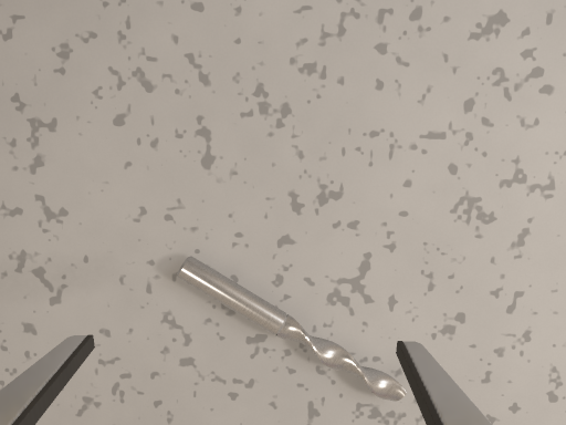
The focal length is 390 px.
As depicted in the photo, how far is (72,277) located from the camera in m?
0.191

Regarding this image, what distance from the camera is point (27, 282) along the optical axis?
0.192 metres

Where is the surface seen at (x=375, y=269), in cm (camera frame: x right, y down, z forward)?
(4.5, 2.8, 18.8)

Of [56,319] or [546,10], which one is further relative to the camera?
[56,319]

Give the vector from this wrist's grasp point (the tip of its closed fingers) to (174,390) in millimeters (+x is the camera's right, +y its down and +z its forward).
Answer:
(-45, 56, 95)

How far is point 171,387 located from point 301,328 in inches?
2.96

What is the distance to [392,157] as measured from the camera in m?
0.182

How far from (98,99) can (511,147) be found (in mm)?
193

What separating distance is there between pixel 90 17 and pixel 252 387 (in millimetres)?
193

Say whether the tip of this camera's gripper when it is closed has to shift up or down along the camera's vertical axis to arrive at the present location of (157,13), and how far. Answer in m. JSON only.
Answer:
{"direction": "up", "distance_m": 0.124}

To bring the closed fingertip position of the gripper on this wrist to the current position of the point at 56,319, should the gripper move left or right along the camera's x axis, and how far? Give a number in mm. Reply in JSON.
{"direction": "left", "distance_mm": 103}

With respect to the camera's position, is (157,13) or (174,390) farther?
(174,390)

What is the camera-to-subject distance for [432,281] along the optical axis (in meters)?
0.189

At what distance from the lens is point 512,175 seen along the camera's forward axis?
18.2cm

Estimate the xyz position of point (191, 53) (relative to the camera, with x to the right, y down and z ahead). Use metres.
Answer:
(-0.042, -0.072, 0.177)

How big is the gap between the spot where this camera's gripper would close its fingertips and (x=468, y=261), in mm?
131

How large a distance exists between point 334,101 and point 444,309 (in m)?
0.114

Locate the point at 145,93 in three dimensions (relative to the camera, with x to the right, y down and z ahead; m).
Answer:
(-0.064, -0.055, 0.180)

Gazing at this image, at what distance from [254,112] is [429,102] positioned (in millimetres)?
81

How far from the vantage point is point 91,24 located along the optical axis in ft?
0.579

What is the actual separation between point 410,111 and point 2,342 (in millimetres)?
230

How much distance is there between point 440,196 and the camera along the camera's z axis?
0.183m

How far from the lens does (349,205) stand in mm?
185

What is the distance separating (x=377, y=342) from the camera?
19.3cm
